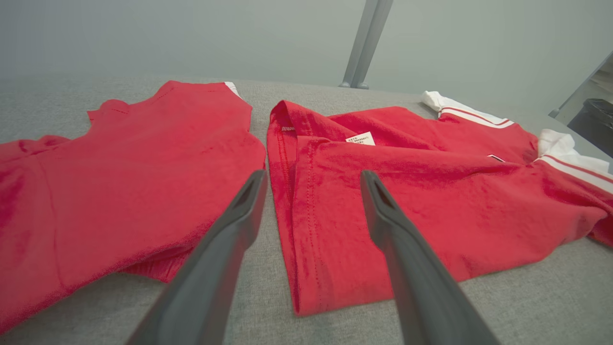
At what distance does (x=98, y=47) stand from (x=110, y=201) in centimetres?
60.0

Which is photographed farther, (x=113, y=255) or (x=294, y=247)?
(x=294, y=247)

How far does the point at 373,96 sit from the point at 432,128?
0.445 ft

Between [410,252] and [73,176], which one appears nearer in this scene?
[410,252]

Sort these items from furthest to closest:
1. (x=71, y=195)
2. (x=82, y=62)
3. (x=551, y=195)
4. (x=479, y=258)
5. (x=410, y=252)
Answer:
(x=82, y=62), (x=551, y=195), (x=479, y=258), (x=71, y=195), (x=410, y=252)

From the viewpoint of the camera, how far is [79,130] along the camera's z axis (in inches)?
8.50

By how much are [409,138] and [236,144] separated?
0.175 metres

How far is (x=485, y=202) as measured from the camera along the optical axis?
0.209 meters

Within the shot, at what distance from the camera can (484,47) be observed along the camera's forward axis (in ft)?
2.326

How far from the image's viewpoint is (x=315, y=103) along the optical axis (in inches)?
12.65

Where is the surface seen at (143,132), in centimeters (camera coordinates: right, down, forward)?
(-13.5, -2.6, 19.3)

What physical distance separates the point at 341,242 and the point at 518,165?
226mm

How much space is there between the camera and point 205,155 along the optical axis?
0.174m

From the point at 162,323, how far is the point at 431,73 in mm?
883

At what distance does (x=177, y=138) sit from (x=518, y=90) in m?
1.171

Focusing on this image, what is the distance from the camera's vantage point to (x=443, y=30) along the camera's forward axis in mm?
651

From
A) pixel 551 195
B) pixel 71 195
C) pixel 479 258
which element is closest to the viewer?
pixel 71 195

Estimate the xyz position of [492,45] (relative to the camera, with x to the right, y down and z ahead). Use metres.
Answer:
(0.587, -0.373, 0.710)

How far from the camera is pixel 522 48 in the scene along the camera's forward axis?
73.3 cm

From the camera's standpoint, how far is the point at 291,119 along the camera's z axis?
0.772ft

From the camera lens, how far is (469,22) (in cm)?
64.5

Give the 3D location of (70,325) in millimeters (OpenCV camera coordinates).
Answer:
(-126, 86, 116)

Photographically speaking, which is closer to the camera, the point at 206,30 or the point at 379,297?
the point at 379,297
